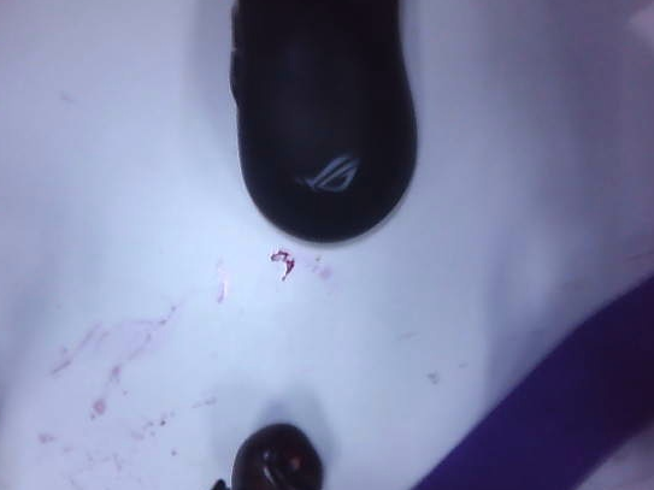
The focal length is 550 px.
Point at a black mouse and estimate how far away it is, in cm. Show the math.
Location: (319, 86)
Opposite edges: (237, 112), (413, 112)
Size in pixels = 413 - 237 = 176 px
Physical size ≈ 6.6 cm
Distance = focal length * physical size / size in pixels = 550 * 6.6 / 176 = 20.6 cm
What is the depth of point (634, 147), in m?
0.21
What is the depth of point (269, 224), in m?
0.22
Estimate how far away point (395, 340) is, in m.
0.20
